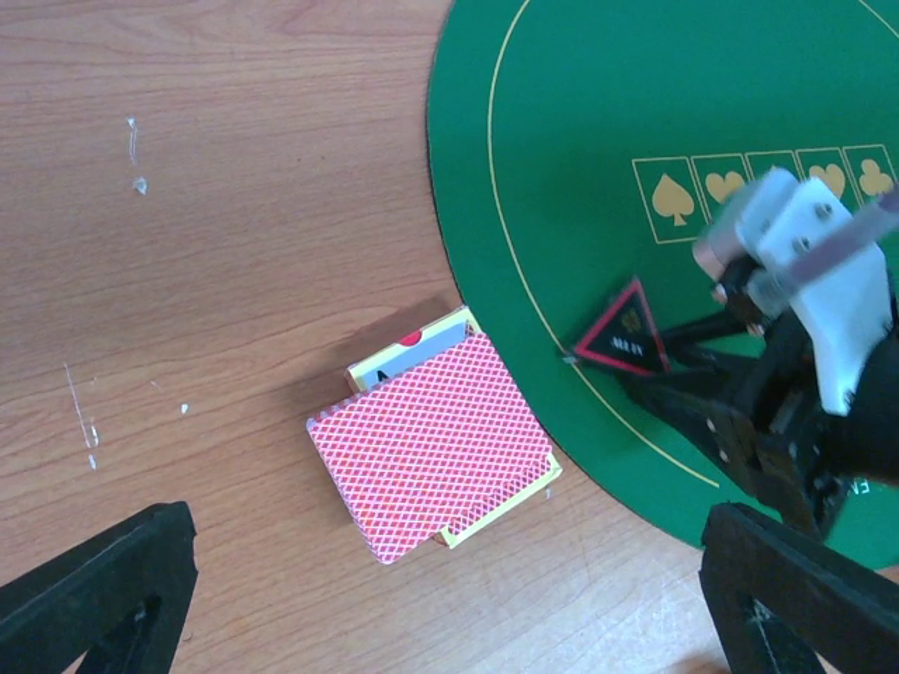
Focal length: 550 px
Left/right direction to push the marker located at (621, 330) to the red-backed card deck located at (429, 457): left.
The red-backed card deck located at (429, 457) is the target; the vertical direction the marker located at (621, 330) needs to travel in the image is down.
